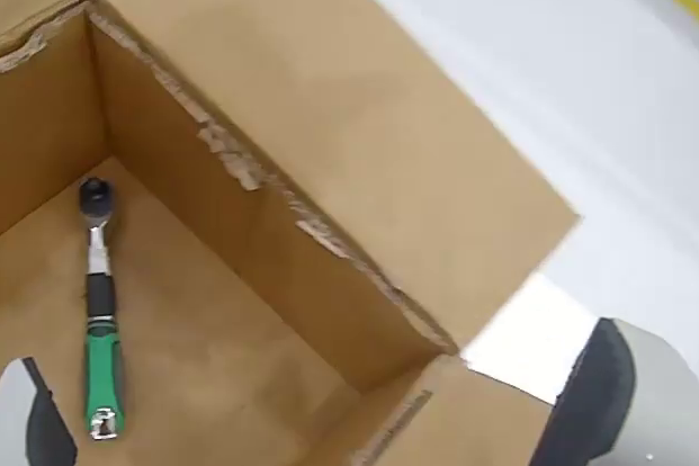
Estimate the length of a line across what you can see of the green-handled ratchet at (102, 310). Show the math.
Physical size ≈ 19.6 cm
Edges: (98, 178), (106, 439)
Size in pixels = sqrt((106 - 98)^2 + (439 - 178)^2) = 261 px
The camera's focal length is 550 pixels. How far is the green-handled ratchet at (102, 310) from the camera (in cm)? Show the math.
Distance from the camera = focal length * physical size / size in pixels = 550 * 19.6 / 261 = 41.3 cm
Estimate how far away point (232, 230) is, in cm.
40.1
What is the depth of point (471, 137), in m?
0.34
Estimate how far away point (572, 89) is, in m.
1.49
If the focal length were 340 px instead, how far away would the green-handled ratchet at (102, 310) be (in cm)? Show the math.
Distance from the camera = focal length * physical size / size in pixels = 340 * 19.6 / 261 = 25.5 cm
